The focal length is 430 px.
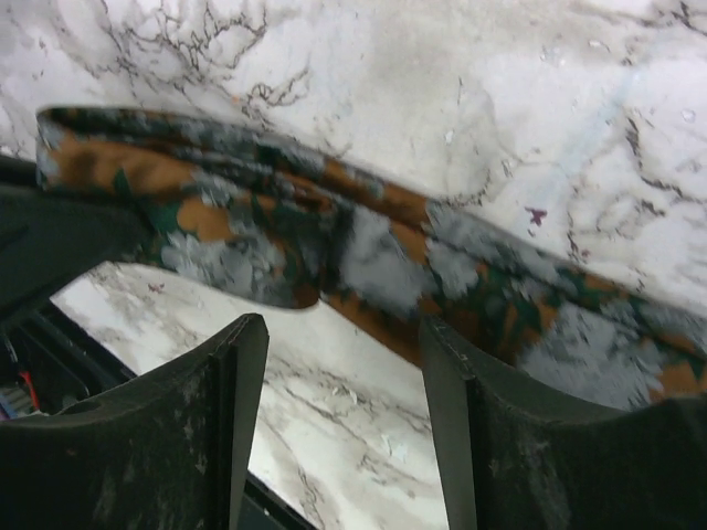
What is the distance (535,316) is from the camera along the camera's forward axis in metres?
0.136

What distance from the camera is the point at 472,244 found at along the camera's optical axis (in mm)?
144

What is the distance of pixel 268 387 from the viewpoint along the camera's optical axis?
0.224 meters

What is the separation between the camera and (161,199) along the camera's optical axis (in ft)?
0.479

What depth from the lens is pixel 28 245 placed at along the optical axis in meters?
0.136

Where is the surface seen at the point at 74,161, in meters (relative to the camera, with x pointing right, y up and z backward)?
(-0.089, 0.033, -0.134)

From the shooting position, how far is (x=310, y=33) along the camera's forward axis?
154 millimetres

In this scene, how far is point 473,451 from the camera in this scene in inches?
3.15

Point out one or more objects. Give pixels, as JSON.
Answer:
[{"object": "tie", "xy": [387, 260]}]

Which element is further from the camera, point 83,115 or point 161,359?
point 161,359

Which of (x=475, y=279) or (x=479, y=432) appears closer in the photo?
(x=479, y=432)

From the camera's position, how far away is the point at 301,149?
0.537 feet

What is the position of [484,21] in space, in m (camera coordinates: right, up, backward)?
(0.038, 0.074, -0.128)

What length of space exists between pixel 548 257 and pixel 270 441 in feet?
0.583

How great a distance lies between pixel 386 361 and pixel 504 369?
95mm

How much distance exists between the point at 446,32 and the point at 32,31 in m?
0.221

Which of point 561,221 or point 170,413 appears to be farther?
point 561,221
